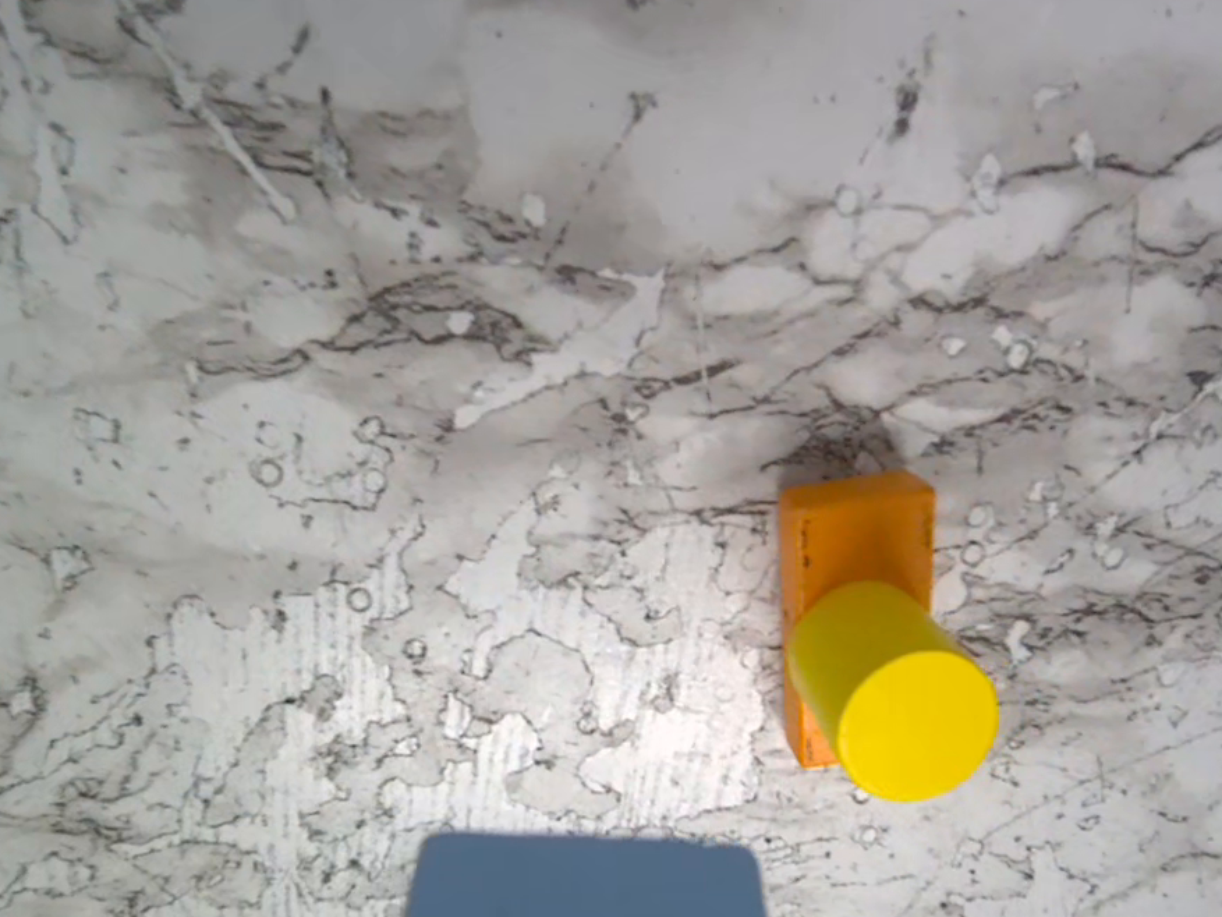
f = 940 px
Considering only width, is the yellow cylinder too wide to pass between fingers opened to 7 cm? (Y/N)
N.
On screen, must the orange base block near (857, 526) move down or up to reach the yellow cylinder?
Down.
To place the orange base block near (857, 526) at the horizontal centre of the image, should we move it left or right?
Left.
